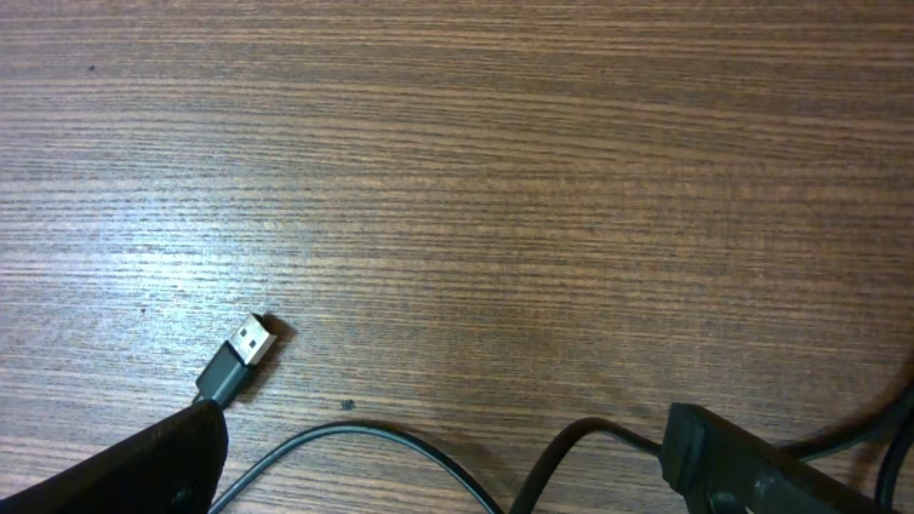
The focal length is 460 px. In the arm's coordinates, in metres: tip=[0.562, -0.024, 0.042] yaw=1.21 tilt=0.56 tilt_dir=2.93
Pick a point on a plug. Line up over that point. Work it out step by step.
Plug: at (226, 376)
Where the gripper would land: (467, 387)
Error right in the picture ≈ -0.077 m
Error up in the picture ≈ 0.003 m
Picture right, in the arm's axes = (cos(yaw), sin(yaw)) = (cos(1.21), sin(1.21)) = (0.353, 0.936)
Picture up, in the arm's axes = (-sin(yaw), cos(yaw)) = (-0.936, 0.353)
Move = error right × picture right + error up × picture up = -0.077 × (0.353, 0.936) + 0.003 × (-0.936, 0.353) = (-0.030, -0.071) m
Goal = tip + move = (0.562, -0.024) + (-0.030, -0.071) = (0.532, -0.095) m
Distance to move = √((-0.030)² + (-0.071)²) = 0.077 m
Lined up already (within 0.02 m)? 0.077 ≥ 0.02, so no
